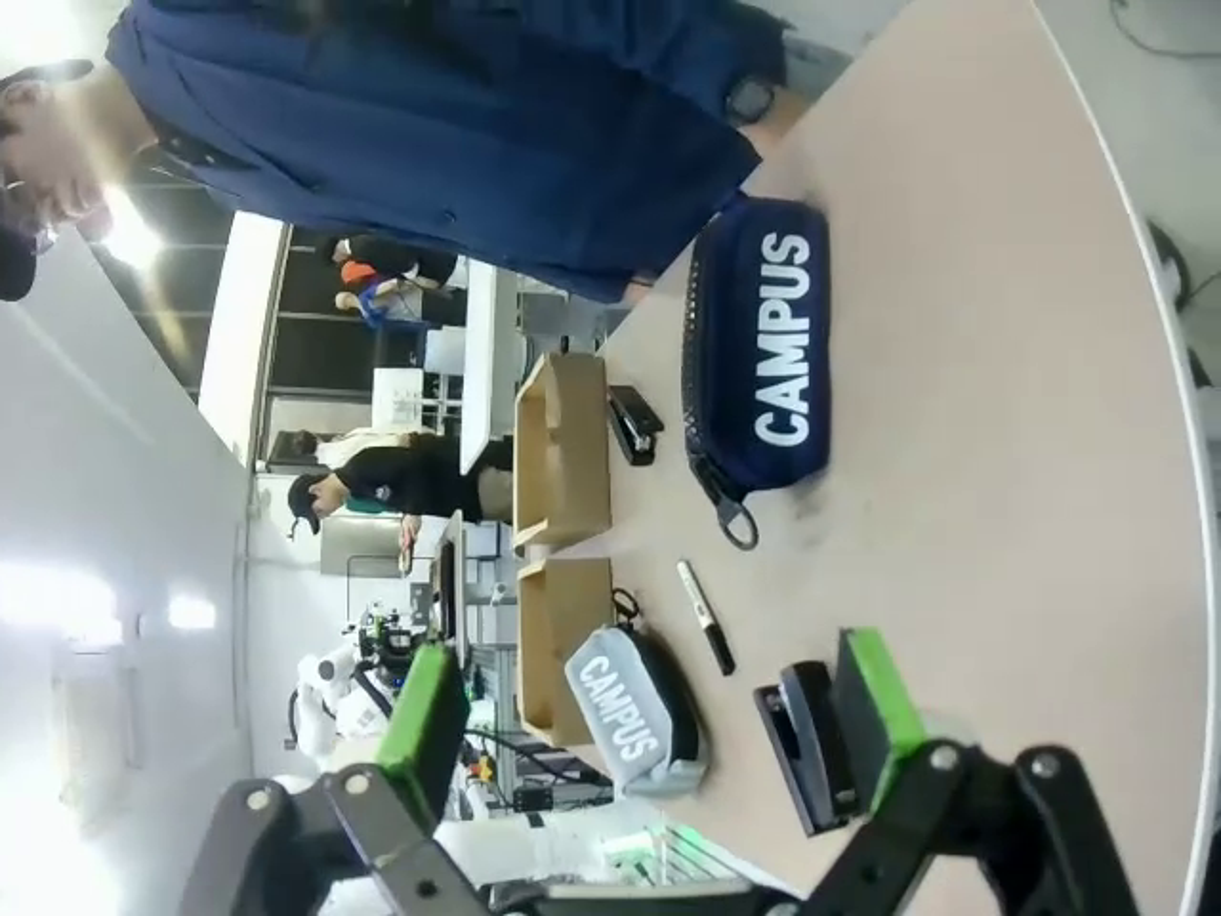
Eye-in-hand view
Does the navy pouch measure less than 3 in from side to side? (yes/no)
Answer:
no
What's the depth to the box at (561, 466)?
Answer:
About 34.3 in.
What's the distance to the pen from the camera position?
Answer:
Close to 24.5 in.
